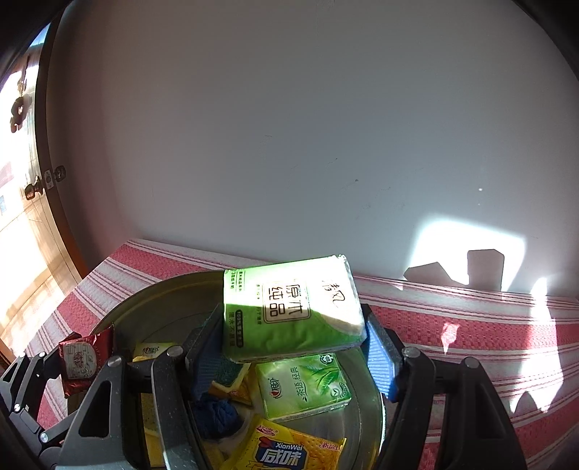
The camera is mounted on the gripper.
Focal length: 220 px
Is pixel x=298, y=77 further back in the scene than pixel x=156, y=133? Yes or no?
No.
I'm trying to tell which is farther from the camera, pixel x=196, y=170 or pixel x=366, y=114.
Pixel x=196, y=170.
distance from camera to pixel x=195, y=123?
0.226 m.
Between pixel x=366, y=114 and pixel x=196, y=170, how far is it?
0.224 m.
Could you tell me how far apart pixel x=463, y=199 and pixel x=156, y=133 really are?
0.426 m.
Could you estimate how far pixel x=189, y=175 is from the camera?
0.274 m.
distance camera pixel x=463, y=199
0.222 m.
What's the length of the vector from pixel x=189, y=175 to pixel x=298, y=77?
0.191 m.
